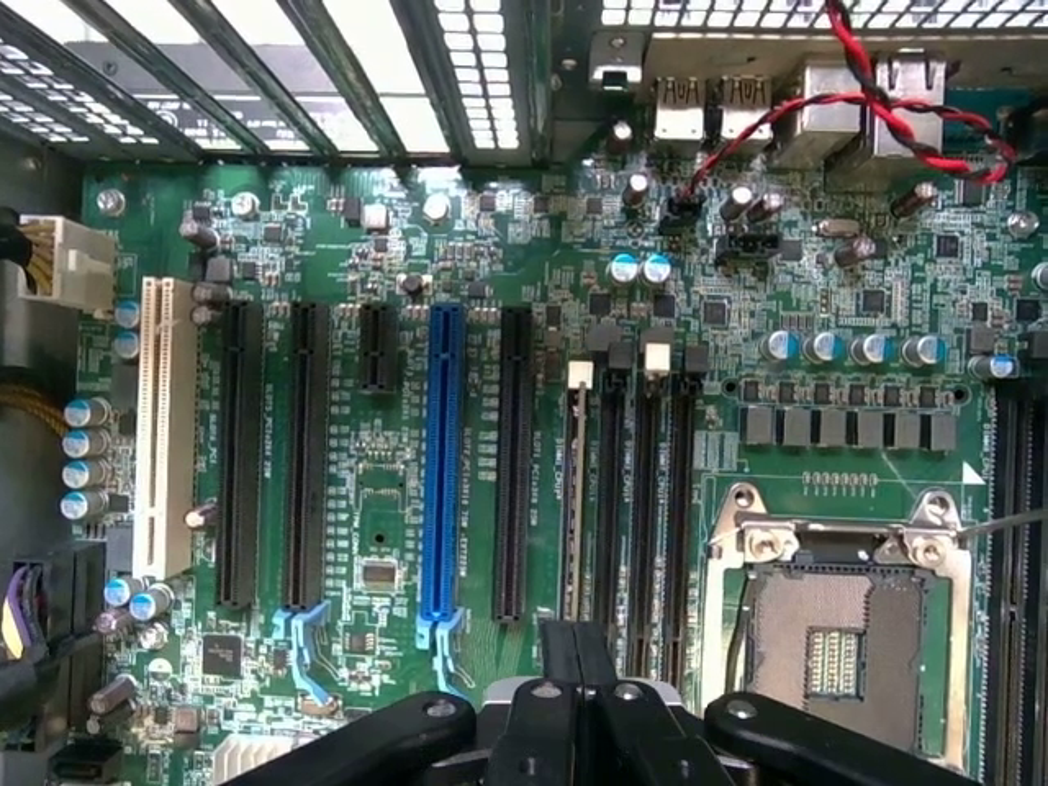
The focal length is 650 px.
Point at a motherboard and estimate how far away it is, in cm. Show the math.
Position in the image: (438, 410)
Edge pixels: (105, 473), (1000, 460)
Apparent size = √((1000 − 105)² + (473 − 460)²) = 895 px
Real size ≈ 26.7 cm
Depth = focal length × real size ÷ apparent size = 650 × 26.7 ÷ 895 = 19.4 cm
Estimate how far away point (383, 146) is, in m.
0.183
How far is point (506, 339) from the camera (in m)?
0.183
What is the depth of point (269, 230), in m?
0.194
